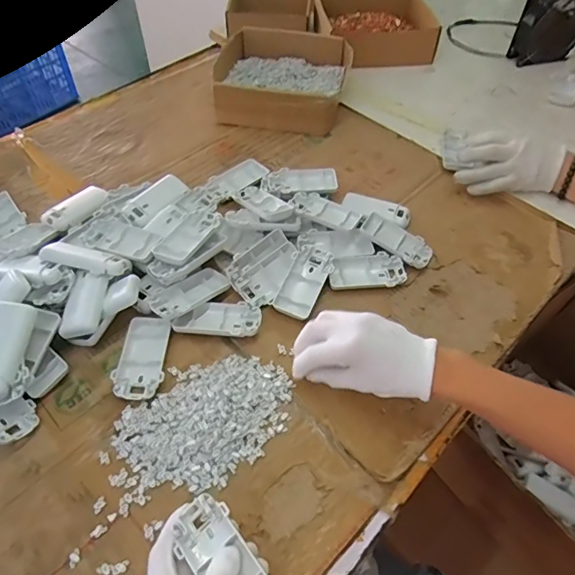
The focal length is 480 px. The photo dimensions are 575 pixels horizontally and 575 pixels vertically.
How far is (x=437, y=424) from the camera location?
484 millimetres

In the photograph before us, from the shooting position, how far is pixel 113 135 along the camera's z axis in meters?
0.747

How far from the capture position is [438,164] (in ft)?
2.335

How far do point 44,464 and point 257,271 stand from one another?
297 millimetres

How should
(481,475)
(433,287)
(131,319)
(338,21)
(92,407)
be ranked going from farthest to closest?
(338,21) > (481,475) > (433,287) > (131,319) > (92,407)

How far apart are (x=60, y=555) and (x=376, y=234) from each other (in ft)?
1.533

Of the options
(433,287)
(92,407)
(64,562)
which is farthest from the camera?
(433,287)

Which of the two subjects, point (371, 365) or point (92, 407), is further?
point (92, 407)

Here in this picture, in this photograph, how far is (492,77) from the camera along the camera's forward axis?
85.1 cm

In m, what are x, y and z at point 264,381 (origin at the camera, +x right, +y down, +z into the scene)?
(-0.024, 0.097, 0.494)

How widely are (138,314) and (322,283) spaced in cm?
21.3

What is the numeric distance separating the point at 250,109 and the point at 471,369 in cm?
52.1

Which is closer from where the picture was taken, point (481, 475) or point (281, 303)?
point (281, 303)

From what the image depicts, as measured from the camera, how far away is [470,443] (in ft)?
2.120

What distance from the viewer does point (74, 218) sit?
1.999 feet

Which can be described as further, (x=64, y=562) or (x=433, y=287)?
(x=433, y=287)

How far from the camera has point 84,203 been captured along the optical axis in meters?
0.625

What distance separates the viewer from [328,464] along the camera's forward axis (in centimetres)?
45.7

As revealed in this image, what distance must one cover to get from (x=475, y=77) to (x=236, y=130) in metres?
0.444

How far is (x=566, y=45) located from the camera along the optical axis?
0.840 meters

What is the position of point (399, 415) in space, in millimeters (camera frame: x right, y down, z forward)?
(113, 129, 482)

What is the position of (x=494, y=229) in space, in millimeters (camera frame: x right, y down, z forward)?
(282, -79, 649)

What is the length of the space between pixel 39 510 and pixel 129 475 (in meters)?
0.080
